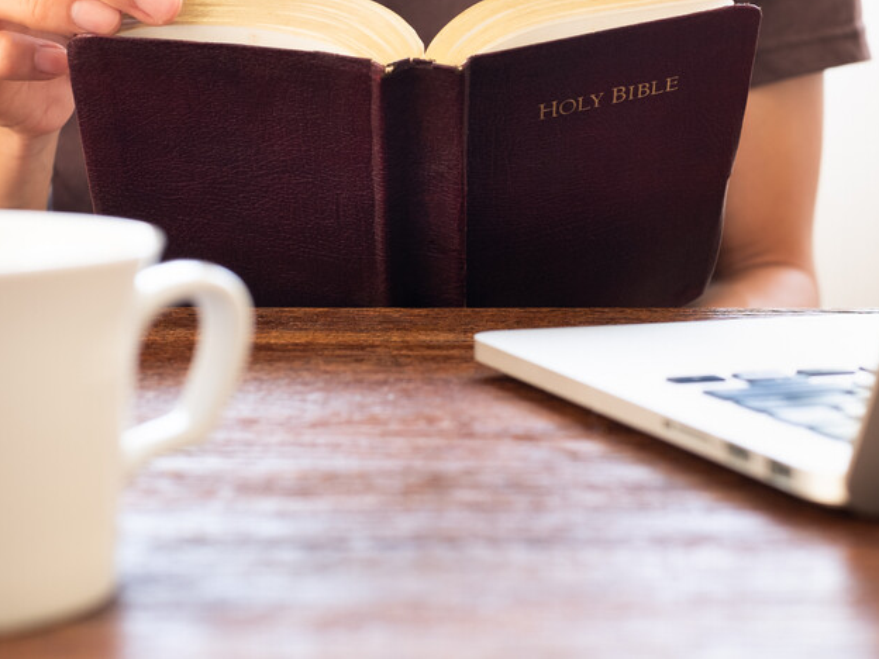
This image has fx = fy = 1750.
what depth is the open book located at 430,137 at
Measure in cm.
roughly 62.0 centimeters
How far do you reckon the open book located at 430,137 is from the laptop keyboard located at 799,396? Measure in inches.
roughly 8.5 inches
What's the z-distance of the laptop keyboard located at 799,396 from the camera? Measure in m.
roughly 0.440 meters
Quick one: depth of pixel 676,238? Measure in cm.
roughly 70.2 centimeters
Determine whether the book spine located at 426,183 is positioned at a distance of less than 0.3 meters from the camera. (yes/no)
no
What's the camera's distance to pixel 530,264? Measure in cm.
roughly 66.3 centimeters
